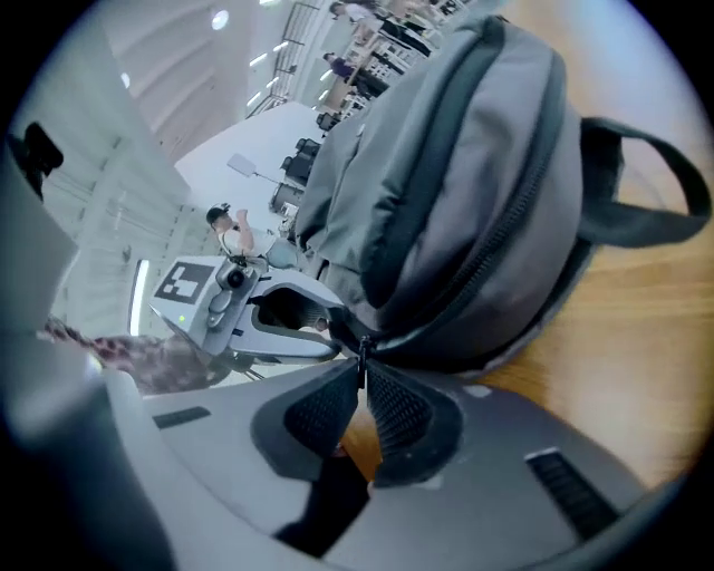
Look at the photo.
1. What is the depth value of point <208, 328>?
Approx. 12 centimetres
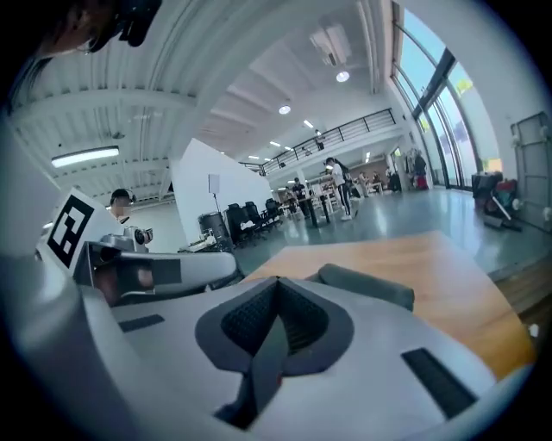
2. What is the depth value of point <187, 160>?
Approx. 265 centimetres
